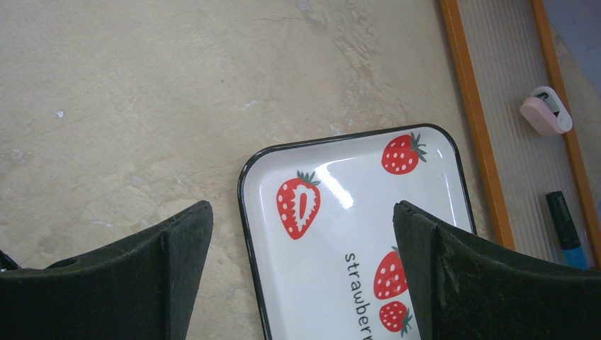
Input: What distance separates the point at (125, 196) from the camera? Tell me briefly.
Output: The camera is separated from the point at (125, 196) by 26.5 centimetres.
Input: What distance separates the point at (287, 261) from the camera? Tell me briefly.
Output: The camera is separated from the point at (287, 261) by 30.1 centimetres.
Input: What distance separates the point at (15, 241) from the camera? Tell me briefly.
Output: The camera is separated from the point at (15, 241) by 23.7 centimetres.
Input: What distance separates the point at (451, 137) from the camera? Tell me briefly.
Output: The camera is separated from the point at (451, 137) by 36.6 centimetres.
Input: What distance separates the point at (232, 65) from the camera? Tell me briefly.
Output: The camera is separated from the point at (232, 65) by 30.7 centimetres.
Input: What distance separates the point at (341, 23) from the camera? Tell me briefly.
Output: The camera is separated from the point at (341, 23) by 35.4 centimetres.
